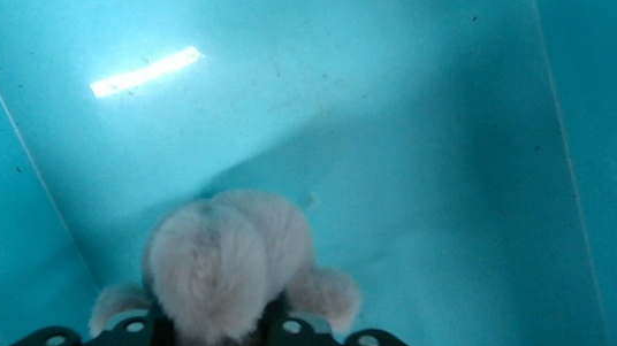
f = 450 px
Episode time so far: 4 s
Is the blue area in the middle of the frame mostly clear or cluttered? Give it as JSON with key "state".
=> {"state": "clear"}
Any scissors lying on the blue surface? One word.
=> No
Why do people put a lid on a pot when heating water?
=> A lid keeps the heat in so the water boils faster.
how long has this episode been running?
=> The episode has been running for 4 seconds.
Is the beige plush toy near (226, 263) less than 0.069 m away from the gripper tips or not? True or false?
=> True.
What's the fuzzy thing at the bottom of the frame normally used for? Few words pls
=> playing and cuddling
